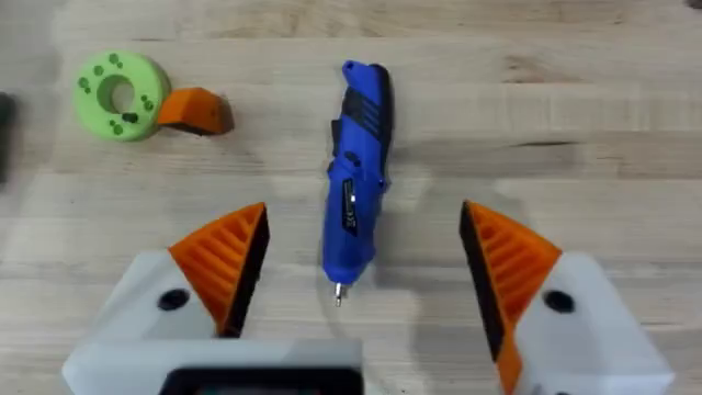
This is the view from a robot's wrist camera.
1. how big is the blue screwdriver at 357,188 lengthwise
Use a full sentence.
The true length of the blue screwdriver at 357,188, not its pixel size, is 20.3 centimeters.
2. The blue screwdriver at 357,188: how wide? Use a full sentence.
The real-world width of the blue screwdriver at 357,188 is close to 5.3 centimeters.
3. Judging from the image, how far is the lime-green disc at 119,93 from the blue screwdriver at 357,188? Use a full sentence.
The distance from the lime-green disc at 119,93 to the blue screwdriver at 357,188 is 26.3 centimeters.
